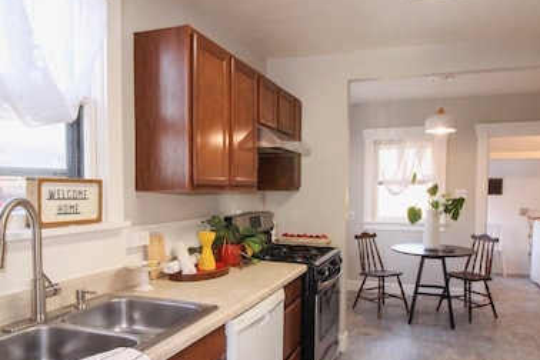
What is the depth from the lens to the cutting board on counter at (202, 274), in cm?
221.1
